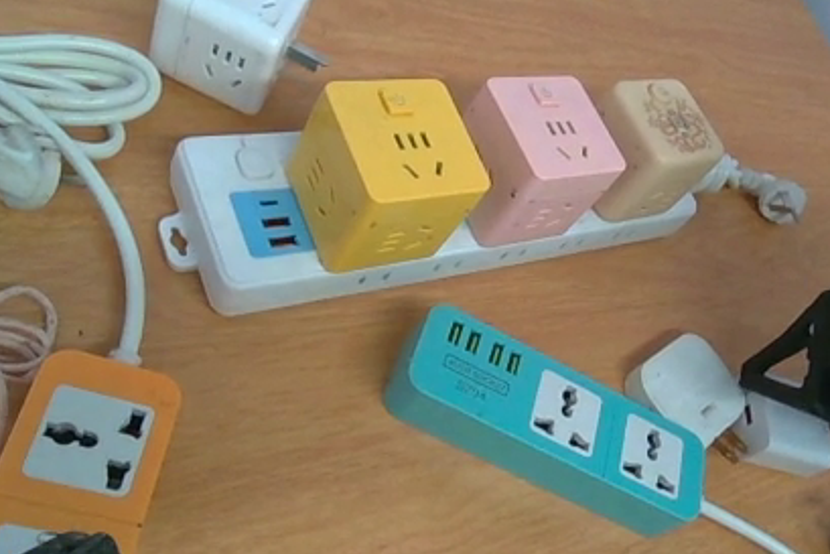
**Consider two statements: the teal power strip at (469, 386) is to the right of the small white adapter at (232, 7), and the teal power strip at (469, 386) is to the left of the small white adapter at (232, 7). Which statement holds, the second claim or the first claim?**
The first claim

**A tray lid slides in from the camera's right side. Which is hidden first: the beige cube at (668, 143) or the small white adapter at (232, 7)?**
The beige cube

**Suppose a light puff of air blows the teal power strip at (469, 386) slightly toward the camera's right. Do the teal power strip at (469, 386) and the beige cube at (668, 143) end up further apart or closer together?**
Closer together

